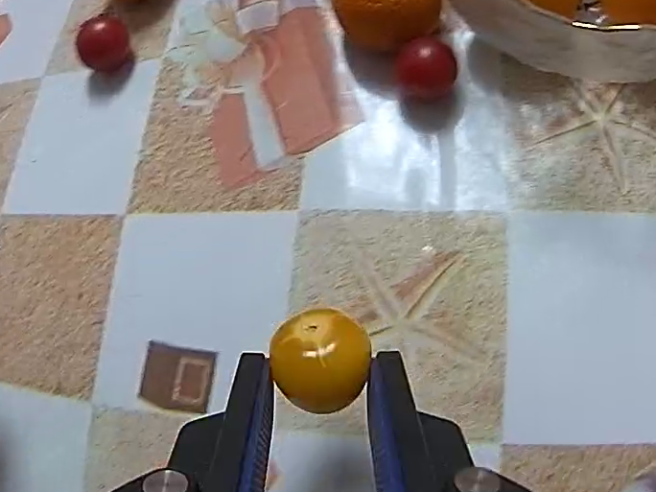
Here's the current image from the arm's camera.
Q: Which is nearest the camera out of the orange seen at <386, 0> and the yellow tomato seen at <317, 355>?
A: The yellow tomato.
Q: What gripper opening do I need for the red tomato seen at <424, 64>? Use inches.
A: Roughly 0.7 inches.
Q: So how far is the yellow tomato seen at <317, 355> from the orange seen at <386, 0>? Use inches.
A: Roughly 4.5 inches.
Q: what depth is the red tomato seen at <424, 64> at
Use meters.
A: Roughly 0.171 meters.
